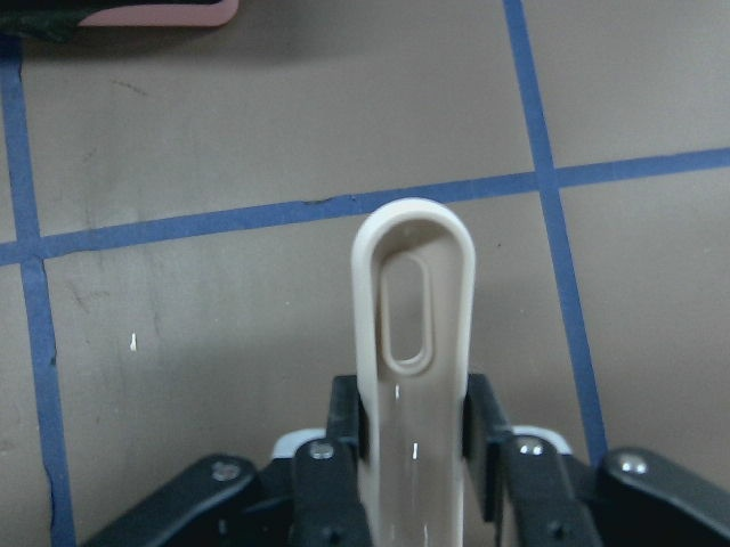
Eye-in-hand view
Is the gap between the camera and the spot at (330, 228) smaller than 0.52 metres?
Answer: yes
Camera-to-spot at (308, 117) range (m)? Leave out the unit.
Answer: 0.25
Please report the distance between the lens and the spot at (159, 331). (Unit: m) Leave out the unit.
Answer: 0.24
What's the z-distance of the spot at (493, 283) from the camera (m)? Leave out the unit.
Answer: 0.25
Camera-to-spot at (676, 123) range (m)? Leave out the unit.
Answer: 0.27
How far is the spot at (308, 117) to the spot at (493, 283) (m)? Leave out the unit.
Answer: 0.12
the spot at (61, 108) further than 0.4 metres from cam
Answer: no
